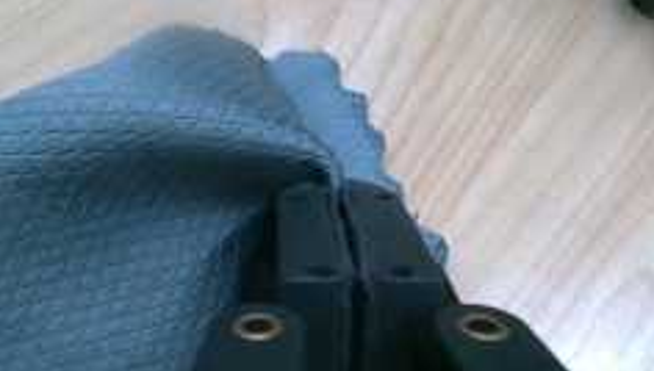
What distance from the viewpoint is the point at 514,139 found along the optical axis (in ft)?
0.561

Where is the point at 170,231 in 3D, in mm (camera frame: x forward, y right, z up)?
(104, -28, -8)

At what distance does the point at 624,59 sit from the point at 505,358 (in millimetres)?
157

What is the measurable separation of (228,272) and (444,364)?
5.0 cm

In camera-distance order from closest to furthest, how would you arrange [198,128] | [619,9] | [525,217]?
[198,128], [525,217], [619,9]

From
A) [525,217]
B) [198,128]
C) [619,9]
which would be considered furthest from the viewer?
[619,9]

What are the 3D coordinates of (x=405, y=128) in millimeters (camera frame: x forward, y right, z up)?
(167, 21, 15)

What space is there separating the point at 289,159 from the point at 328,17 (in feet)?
0.299

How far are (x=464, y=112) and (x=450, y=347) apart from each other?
11.4 cm

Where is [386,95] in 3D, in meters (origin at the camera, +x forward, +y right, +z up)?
(0.171, 0.016, 0.025)

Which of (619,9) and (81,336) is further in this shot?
(619,9)

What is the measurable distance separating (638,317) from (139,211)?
0.398 ft

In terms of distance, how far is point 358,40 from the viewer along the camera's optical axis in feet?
0.589

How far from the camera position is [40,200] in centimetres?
9.3

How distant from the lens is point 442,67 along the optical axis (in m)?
0.180

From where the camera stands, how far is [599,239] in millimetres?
160

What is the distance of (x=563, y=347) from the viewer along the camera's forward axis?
0.471ft

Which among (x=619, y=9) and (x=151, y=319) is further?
(x=619, y=9)

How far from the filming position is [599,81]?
18.8 cm

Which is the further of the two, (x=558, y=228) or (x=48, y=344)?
(x=558, y=228)

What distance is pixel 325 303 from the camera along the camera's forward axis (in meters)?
0.078

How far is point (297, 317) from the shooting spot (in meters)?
0.073

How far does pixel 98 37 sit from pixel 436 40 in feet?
0.324
